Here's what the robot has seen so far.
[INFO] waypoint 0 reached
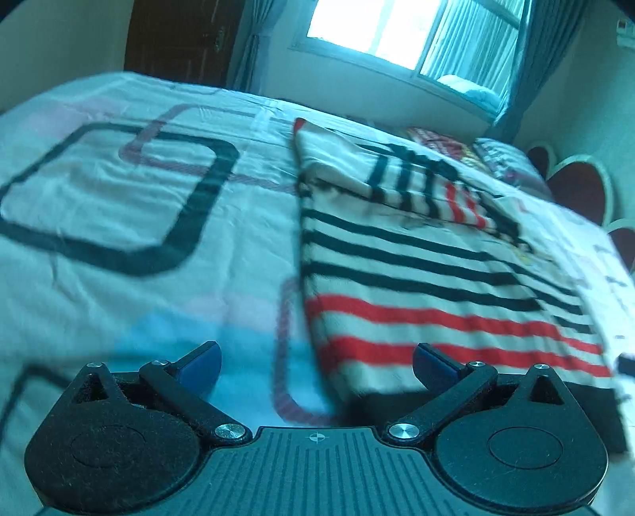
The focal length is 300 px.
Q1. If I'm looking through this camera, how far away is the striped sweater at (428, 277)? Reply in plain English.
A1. It's 0.24 m away.

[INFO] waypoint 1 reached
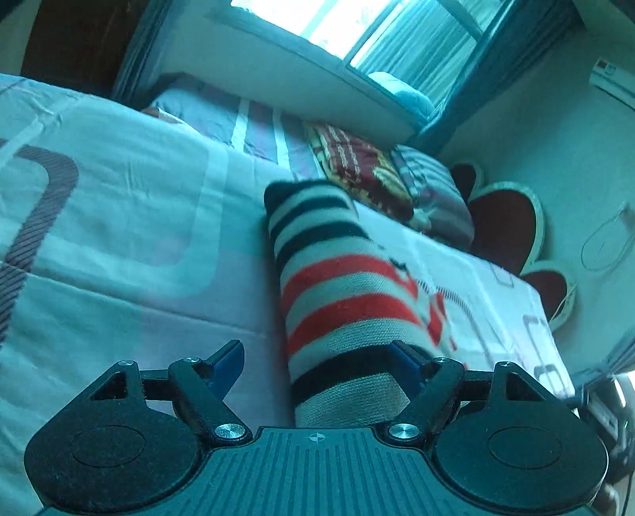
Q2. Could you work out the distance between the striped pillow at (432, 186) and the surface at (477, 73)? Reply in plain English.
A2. About 0.96 m apart.

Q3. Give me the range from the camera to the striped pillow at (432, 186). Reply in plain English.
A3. Roughly 1.48 m from the viewpoint.

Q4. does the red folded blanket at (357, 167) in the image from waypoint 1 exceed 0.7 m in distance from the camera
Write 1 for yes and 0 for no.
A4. 1

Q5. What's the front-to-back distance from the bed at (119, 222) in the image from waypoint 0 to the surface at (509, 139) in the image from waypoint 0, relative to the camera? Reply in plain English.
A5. The surface at (509, 139) in the image from waypoint 0 is 1.60 m farther back.

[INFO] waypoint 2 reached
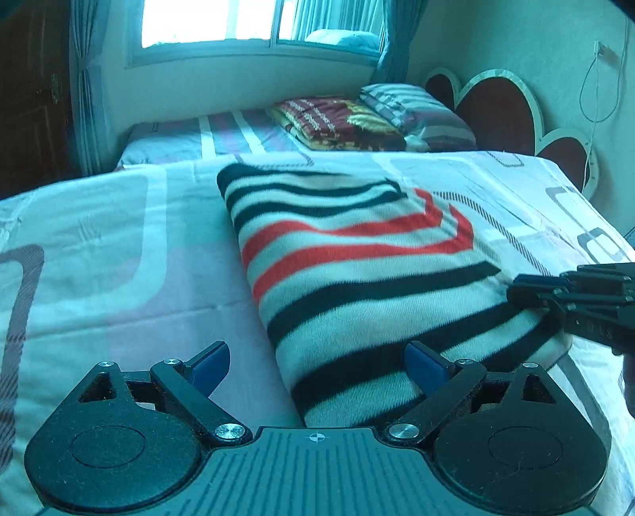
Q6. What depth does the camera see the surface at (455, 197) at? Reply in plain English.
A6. Roughly 0.40 m.

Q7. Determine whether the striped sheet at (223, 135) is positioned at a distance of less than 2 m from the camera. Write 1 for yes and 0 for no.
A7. 1

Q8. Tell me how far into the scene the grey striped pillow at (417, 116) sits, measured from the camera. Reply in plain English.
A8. Roughly 1.30 m from the viewpoint.

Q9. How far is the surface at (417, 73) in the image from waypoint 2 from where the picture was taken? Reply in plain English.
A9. The surface at (417, 73) in the image from waypoint 2 sits about 1.68 m away.

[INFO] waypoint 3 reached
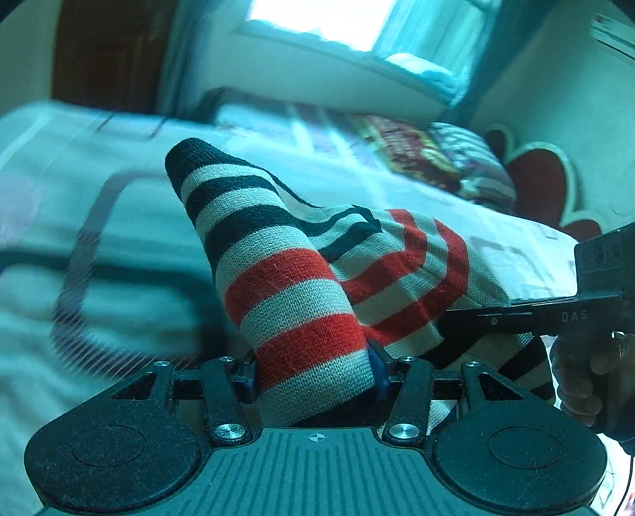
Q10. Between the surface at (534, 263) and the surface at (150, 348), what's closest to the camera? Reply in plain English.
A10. The surface at (150, 348) is closest.

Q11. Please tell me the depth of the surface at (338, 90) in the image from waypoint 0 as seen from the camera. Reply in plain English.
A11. 1.66 m or so.

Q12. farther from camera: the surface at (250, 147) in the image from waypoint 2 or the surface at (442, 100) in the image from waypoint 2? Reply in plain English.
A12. I'd go with the surface at (442, 100) in the image from waypoint 2.

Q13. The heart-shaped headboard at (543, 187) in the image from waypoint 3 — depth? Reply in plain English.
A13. It's 1.50 m away.

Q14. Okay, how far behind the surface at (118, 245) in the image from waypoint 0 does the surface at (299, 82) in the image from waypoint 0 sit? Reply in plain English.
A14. By about 1.43 m.

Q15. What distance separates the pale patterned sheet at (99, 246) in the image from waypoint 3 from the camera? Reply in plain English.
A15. I'd say 0.22 m.

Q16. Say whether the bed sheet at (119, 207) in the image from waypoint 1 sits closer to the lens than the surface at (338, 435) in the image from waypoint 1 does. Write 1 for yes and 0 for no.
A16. 0

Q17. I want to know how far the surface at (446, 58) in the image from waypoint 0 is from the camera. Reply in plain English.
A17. Maybe 2.31 m.

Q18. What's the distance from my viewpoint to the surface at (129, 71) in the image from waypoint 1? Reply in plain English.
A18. 0.99 m from the camera.

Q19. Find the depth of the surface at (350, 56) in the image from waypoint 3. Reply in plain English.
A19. Somewhere near 1.43 m.

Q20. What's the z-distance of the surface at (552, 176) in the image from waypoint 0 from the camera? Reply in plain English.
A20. Roughly 1.57 m from the viewpoint.

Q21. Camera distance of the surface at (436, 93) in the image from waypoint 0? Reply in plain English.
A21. The camera is 1.68 m from the surface at (436, 93) in the image from waypoint 0.

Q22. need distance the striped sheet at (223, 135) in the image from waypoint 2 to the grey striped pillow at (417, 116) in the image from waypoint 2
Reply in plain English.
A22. Just about 0.97 m.

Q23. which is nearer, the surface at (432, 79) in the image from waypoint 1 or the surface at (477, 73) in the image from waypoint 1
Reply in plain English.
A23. The surface at (477, 73) in the image from waypoint 1 is closest.

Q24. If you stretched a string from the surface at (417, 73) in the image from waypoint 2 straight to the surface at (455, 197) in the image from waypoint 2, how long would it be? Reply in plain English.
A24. Approximately 1.94 m.

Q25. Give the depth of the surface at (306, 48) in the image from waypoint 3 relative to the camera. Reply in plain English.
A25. I'd estimate 1.34 m.

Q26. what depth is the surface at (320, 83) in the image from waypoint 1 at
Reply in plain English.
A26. I'd say 1.48 m.

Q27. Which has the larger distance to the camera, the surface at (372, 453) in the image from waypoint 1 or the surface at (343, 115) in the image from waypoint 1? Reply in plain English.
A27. The surface at (343, 115) in the image from waypoint 1 is more distant.

